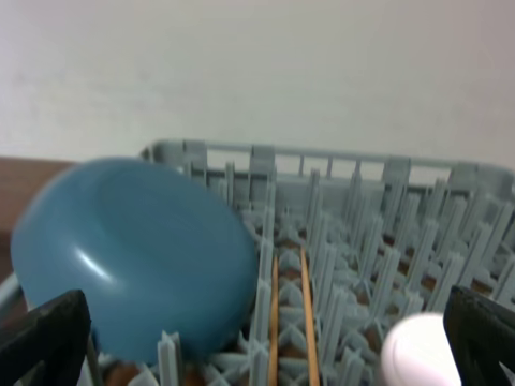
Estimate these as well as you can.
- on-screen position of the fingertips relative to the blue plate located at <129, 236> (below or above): below
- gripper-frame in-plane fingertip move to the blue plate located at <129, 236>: 9.5cm left, then 5.5cm down
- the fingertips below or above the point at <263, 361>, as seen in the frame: above
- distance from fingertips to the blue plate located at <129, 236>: 17.0cm
